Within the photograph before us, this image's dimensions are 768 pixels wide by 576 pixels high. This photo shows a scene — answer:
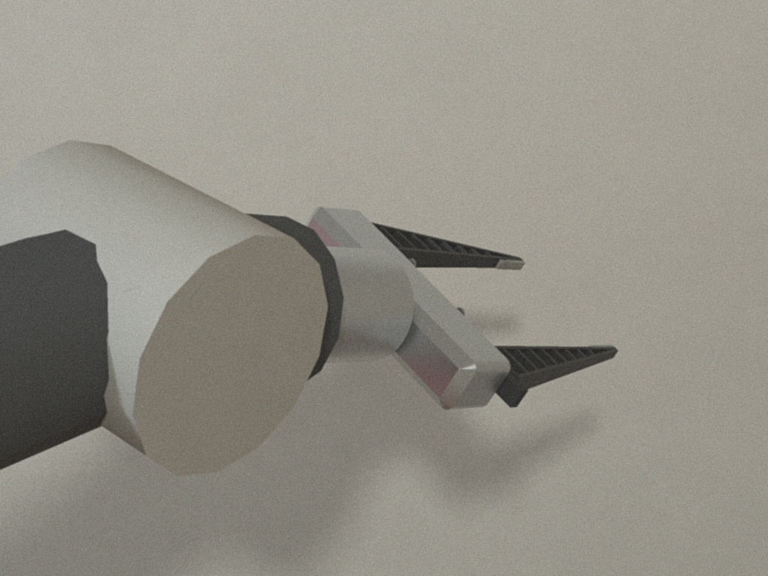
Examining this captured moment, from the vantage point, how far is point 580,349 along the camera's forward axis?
0.73m

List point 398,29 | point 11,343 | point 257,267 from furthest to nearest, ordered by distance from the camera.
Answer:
1. point 398,29
2. point 257,267
3. point 11,343

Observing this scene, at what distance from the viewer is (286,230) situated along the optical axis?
1.923ft

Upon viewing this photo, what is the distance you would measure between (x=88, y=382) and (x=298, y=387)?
90 mm

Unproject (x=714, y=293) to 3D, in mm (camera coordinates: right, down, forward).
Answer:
(208, 4, 989)

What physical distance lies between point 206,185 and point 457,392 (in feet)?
1.09

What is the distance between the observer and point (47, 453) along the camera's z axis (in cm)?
101.7

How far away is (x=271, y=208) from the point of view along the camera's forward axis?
36.79 inches

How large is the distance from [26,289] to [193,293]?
5.2 cm

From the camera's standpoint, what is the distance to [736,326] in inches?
39.52

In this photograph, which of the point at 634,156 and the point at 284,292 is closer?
the point at 284,292

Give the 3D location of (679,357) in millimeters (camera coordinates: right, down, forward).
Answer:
(190, 45, 1013)

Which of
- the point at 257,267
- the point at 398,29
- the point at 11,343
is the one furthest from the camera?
the point at 398,29

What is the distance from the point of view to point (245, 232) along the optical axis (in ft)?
1.69

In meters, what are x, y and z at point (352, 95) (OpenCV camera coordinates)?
(-0.018, -0.110, 0.899)

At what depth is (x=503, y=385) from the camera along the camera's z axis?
2.161 ft

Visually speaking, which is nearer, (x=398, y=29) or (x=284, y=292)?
(x=284, y=292)

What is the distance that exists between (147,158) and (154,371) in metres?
0.43

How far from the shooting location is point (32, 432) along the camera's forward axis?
0.49 m

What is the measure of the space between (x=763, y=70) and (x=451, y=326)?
0.35 meters

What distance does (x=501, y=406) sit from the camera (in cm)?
102.4

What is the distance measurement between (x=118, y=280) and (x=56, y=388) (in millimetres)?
41

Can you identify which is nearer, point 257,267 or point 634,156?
point 257,267
